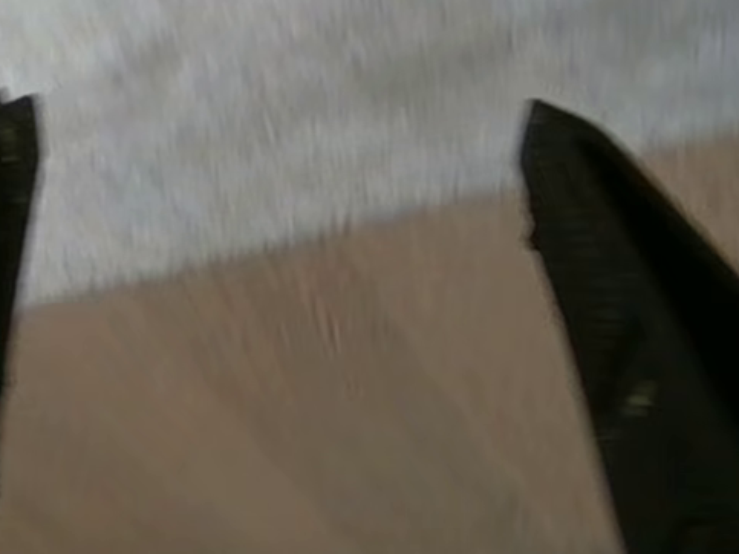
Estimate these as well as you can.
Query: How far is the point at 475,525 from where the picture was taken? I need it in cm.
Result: In this image, the depth of the point at 475,525 is roughly 63.8 centimetres.
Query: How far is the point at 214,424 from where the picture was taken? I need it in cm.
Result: In this image, the depth of the point at 214,424 is roughly 61.3 centimetres.
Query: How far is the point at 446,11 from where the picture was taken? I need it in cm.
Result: In this image, the depth of the point at 446,11 is roughly 35.8 centimetres.
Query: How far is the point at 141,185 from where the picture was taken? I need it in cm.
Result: In this image, the depth of the point at 141,185 is roughly 45.5 centimetres.
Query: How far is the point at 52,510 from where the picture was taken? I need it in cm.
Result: In this image, the depth of the point at 52,510 is roughly 73.6 centimetres.
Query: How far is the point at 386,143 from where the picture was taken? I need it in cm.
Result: In this image, the depth of the point at 386,143 is roughly 41.0 centimetres.
